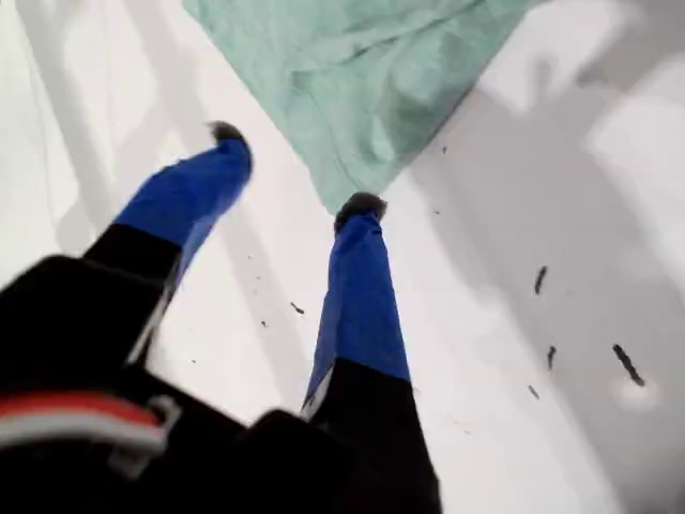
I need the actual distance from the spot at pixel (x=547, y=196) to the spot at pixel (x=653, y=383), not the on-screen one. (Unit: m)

around 0.086 m

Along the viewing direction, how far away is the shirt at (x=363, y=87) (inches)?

around 10.8 in

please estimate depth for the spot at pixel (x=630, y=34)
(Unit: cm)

around 19.6 cm

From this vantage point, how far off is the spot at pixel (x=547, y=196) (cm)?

around 22.7 cm

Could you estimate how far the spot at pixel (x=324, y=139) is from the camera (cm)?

around 29.6 cm

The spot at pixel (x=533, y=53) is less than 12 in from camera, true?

yep

